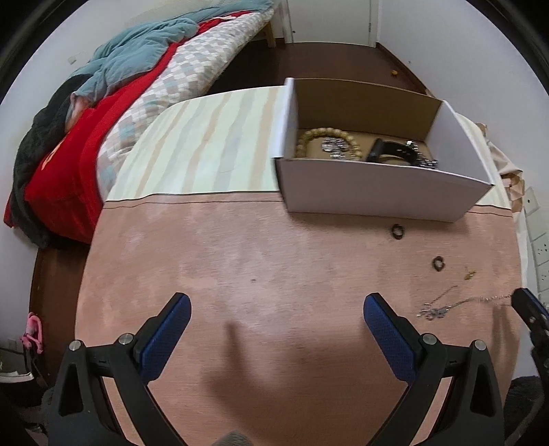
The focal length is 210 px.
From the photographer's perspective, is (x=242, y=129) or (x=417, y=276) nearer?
(x=417, y=276)

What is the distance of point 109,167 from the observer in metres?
0.26

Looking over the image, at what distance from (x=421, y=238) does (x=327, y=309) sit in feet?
0.36

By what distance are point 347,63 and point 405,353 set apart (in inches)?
71.57

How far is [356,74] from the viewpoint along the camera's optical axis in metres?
1.07

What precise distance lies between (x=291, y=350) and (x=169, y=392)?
124 mm

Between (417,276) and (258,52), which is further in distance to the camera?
(258,52)

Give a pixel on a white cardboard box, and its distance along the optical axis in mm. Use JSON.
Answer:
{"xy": [381, 191], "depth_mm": 141}

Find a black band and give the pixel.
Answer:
(391, 149)

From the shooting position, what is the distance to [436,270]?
0.15 metres

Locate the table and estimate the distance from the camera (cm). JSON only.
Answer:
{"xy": [213, 154], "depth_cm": 23.4}

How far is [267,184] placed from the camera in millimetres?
205

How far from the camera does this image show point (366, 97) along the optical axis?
174 mm

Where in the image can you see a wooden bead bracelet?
[308, 137]

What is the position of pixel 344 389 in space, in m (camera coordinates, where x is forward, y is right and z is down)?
(0.124, 0.053, 0.121)

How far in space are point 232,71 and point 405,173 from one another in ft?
5.69

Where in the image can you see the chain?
(442, 310)

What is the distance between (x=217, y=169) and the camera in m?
0.22

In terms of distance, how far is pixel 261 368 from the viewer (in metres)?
0.14

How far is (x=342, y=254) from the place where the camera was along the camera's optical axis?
16.8cm

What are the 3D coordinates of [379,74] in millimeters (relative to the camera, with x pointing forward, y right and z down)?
(1065, 751, -1151)

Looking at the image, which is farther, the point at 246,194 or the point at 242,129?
the point at 242,129
